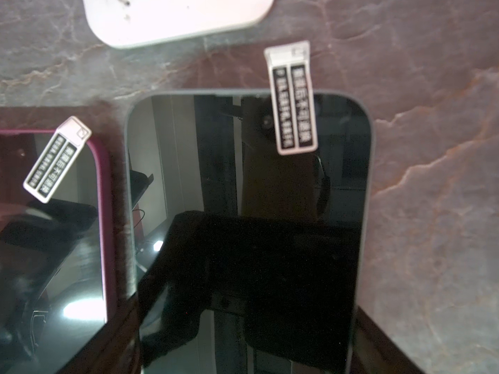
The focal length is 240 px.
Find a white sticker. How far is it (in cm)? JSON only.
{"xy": [294, 103], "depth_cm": 8.0}
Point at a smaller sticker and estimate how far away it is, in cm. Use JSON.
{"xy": [57, 159], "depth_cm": 8.4}
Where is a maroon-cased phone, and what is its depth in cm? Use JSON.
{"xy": [4, 257], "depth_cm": 8.8}
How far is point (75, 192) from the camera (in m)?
0.09
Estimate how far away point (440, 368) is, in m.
0.10
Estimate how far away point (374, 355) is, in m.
0.07
